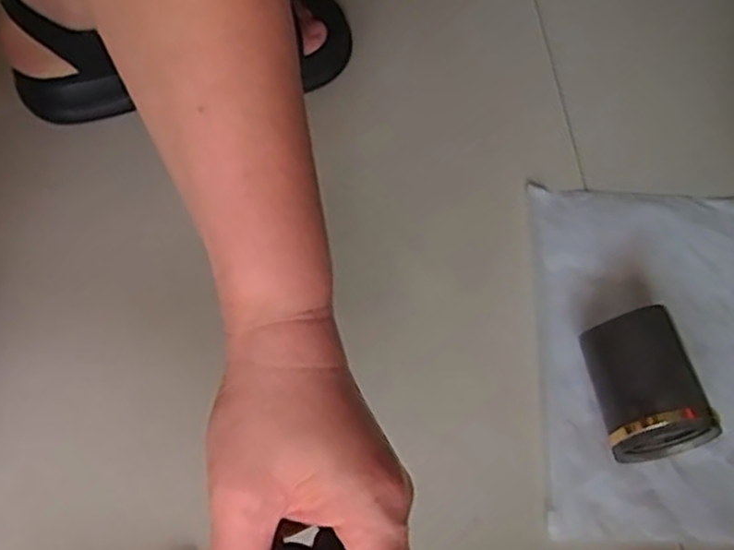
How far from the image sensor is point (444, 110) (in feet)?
1.934

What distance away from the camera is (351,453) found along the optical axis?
0.839 ft

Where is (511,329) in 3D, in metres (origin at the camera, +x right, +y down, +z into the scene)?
(0.103, 0.039, 0.516)

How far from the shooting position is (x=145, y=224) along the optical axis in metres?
0.542

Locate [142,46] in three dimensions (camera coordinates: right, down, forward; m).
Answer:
(-0.084, -0.086, 0.278)

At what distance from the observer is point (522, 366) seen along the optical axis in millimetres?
497

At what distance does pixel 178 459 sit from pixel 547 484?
0.756 ft

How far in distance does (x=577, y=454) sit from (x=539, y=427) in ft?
0.094

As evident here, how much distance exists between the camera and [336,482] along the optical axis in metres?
0.253

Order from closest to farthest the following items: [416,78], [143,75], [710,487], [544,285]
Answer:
[143,75] → [710,487] → [544,285] → [416,78]

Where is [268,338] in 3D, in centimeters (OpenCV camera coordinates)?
(-3.6, 2.3, 26.9)

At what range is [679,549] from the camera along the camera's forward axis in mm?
428

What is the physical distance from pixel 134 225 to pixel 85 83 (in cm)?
10.6

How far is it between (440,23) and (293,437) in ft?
1.431

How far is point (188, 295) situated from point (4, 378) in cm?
12.9

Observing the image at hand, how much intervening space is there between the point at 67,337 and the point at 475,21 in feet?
1.302

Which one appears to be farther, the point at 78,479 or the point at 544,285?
the point at 544,285

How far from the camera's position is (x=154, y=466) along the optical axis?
45.8 cm

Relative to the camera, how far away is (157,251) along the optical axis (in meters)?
0.531

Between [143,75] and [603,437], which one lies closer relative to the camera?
[143,75]

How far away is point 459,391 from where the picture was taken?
20.19 inches

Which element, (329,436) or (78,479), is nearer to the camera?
(329,436)

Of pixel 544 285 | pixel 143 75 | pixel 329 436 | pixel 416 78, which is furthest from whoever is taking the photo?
pixel 416 78
